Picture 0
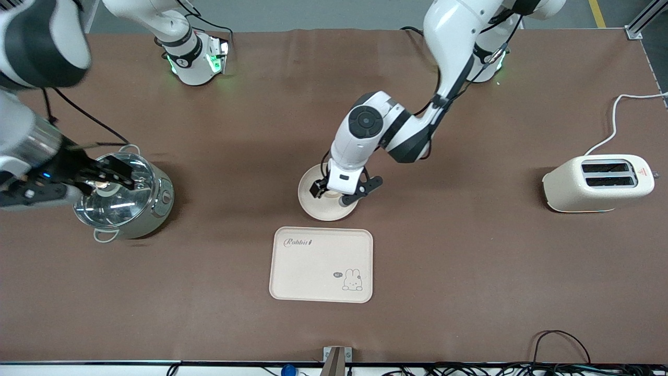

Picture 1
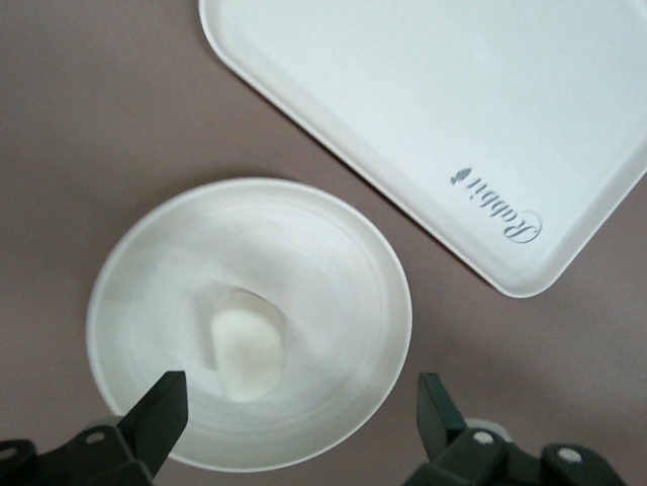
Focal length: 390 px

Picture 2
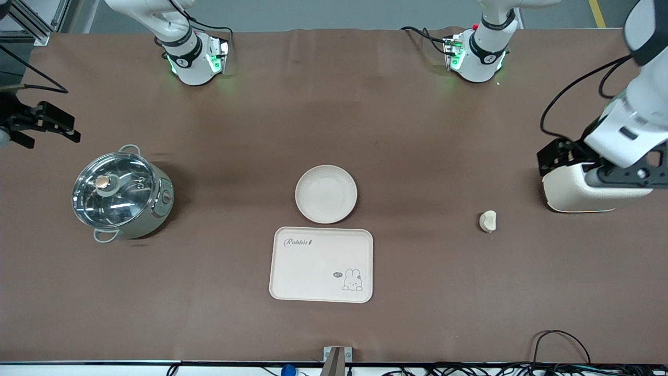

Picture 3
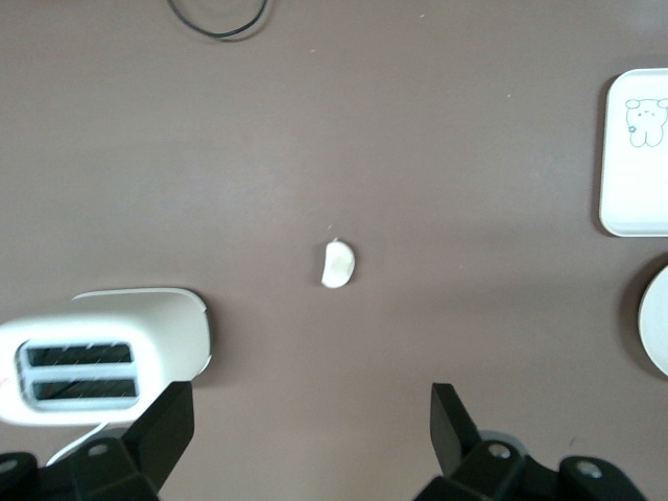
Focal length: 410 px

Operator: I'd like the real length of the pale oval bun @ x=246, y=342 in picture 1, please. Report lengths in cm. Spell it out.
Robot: seven centimetres
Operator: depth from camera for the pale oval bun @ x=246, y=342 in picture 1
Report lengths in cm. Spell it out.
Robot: twenty-six centimetres
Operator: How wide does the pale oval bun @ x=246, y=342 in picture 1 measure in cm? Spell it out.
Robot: five centimetres
